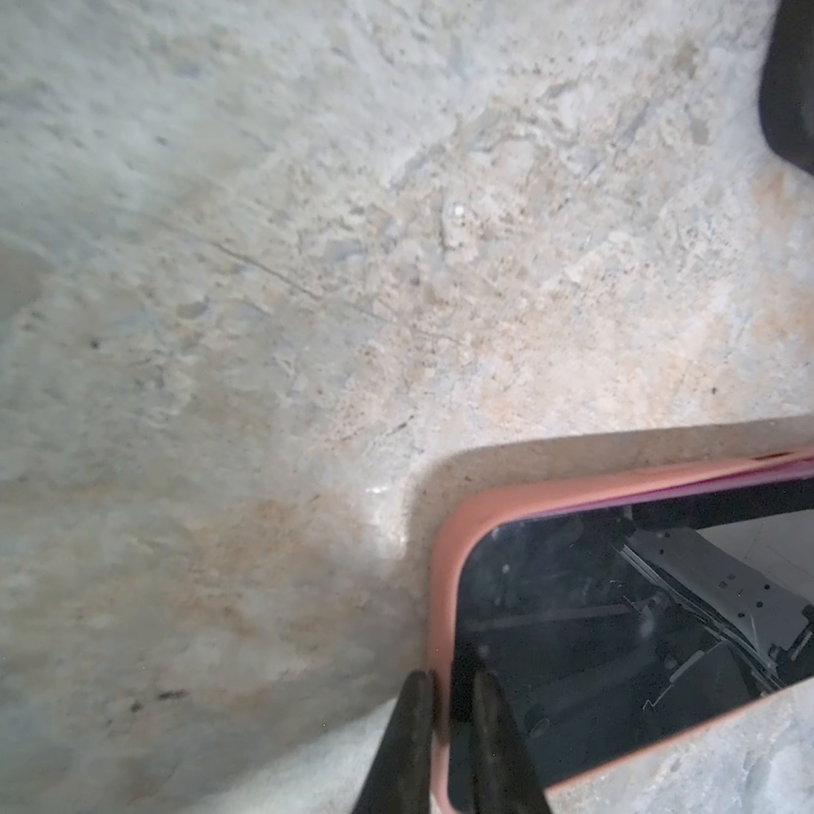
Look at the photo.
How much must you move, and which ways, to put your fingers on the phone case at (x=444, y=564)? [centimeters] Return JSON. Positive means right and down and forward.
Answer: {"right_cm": 0.2, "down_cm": -2.7, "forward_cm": 0.7}
